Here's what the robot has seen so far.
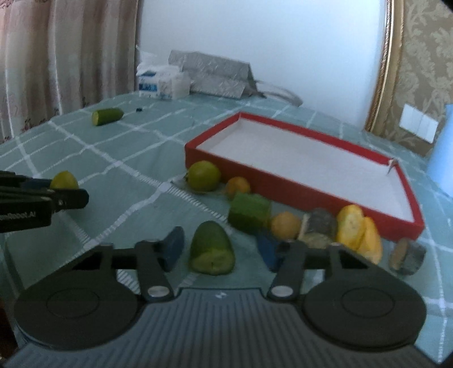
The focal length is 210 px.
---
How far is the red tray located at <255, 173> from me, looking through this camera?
223 millimeters.
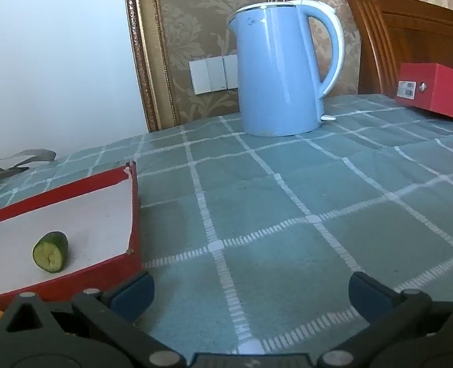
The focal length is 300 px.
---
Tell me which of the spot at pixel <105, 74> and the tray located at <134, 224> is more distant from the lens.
The spot at pixel <105, 74>.
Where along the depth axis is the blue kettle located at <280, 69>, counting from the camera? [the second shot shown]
453 millimeters.
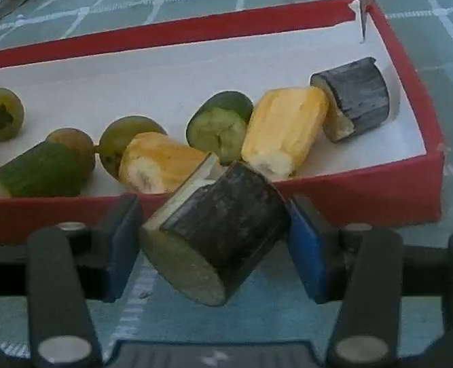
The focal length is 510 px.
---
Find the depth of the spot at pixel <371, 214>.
193 millimeters.
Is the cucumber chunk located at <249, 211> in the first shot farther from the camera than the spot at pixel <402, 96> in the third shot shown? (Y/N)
N.
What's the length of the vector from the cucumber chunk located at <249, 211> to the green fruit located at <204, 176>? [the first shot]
67 millimeters.
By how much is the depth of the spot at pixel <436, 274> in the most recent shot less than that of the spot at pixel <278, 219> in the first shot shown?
87 millimeters.
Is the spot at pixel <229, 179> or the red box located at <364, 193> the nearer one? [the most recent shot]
The spot at pixel <229, 179>.
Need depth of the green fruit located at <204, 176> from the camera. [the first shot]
218 millimeters.
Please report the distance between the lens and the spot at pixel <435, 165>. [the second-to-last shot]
305 millimeters.
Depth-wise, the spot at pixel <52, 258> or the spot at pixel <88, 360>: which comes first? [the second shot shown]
The spot at pixel <88, 360>.
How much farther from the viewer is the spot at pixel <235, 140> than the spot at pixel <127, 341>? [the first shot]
310 millimeters.
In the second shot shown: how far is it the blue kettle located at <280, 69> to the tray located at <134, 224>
354 millimeters.
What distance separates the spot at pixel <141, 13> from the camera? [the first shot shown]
896 millimeters.
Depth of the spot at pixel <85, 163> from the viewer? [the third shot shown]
238 millimeters.
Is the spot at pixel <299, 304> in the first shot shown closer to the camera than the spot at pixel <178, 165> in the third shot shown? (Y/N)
Y.
